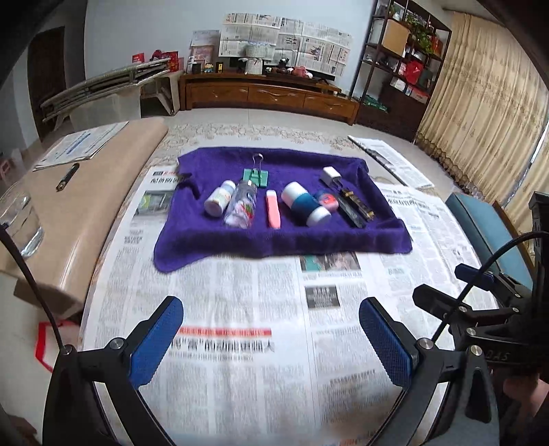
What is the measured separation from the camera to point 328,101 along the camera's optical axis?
5.793 ft

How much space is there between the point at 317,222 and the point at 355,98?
8.025 feet

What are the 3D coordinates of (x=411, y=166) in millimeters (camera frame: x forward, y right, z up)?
(562, 469, 242)

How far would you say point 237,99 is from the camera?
1698mm

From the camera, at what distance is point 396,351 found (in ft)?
0.215

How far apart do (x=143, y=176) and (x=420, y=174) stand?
0.769 meters

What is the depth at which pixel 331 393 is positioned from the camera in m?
0.170

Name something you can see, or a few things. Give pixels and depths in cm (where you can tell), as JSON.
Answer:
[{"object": "newspaper-covered bench", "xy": [240, 308], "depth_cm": 22.0}, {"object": "clear candy bottle", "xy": [242, 207]}, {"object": "small white bottle", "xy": [219, 198], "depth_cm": 27.9}, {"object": "pink tube", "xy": [273, 213], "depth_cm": 29.7}]

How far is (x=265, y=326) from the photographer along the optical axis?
0.692 ft

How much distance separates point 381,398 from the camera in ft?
0.538

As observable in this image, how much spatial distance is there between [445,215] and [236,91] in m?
1.975

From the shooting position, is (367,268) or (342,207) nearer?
(367,268)

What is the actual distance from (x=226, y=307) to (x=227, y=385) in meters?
0.085

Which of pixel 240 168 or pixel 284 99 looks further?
pixel 284 99

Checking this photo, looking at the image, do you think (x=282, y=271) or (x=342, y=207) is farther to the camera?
(x=342, y=207)

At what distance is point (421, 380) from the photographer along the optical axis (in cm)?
4.4

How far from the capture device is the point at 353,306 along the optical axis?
238 mm

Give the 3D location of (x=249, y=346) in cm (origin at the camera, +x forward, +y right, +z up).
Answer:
(19.5, -2.2, -11.0)
